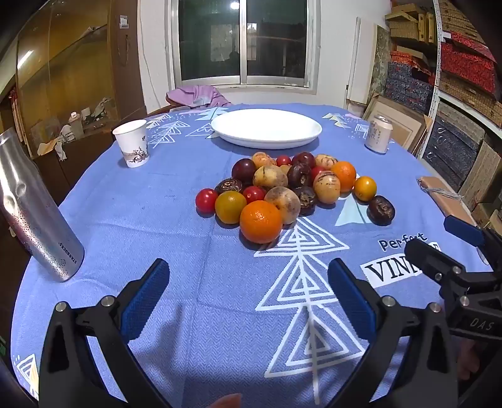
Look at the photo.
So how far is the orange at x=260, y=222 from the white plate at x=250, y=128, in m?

0.346

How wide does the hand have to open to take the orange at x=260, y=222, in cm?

4.3

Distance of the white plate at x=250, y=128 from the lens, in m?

0.459

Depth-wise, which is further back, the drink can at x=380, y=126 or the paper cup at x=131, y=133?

drink can

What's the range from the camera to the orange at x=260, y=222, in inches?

7.3

